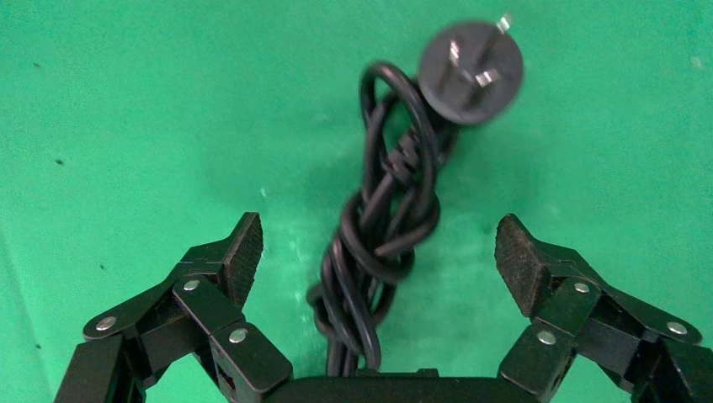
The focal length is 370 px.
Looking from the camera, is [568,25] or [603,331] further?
[568,25]

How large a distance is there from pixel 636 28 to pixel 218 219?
199 millimetres

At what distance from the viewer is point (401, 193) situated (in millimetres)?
149

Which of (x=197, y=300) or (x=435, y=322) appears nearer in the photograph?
(x=197, y=300)

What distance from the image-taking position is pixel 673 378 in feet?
0.26

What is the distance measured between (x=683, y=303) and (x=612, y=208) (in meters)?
0.06

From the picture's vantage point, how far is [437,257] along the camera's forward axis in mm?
174

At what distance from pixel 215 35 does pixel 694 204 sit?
0.736ft

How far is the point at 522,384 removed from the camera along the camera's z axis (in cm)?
7.1

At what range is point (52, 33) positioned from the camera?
16.0 centimetres

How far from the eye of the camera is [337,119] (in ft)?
0.53

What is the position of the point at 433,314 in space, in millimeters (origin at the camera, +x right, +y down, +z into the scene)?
(38, 56, 181)

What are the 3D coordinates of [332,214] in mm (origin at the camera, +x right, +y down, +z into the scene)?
(-11, 6, 171)

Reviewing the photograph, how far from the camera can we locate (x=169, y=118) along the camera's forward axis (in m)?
0.17

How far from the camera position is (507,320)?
180 millimetres

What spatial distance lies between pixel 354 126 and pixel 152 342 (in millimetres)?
110

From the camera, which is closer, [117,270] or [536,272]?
[536,272]
